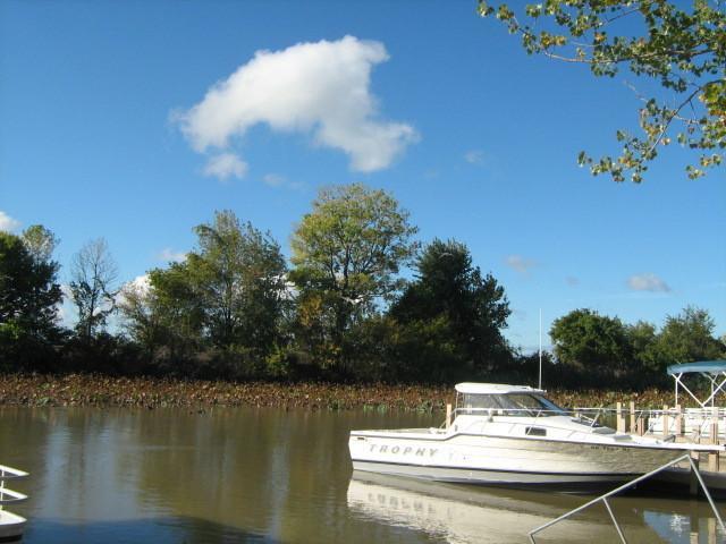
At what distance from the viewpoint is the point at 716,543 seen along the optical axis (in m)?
12.8

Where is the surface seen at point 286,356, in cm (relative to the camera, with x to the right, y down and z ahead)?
(-504, 556, 5025)

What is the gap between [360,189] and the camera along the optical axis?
5597 centimetres

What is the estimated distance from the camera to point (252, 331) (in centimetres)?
5169

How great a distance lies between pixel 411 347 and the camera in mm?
52156

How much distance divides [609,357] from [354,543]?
59.8 m

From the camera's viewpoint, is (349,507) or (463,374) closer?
(349,507)

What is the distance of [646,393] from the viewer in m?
45.6

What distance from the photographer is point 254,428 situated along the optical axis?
2778 cm

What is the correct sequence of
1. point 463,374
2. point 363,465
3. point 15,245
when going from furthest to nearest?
point 463,374 → point 15,245 → point 363,465

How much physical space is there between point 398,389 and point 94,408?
62.5 ft

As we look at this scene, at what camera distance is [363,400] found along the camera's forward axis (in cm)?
3953

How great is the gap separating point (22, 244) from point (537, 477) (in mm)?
38964

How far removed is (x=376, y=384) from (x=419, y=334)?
19.5 ft

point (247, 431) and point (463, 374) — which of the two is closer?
point (247, 431)

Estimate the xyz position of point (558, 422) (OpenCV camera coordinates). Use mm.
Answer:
(4447, 3416, 17344)

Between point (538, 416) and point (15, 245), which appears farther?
point (15, 245)

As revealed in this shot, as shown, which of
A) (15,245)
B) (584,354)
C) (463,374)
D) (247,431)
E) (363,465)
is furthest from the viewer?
(584,354)

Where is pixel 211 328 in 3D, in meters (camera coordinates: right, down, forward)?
(-10.25, 3.80, 51.66)

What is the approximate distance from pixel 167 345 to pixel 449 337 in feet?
64.5

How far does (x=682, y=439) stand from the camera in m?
17.4

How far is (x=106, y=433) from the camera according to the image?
24672 millimetres

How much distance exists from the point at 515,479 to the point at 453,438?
68.5 inches
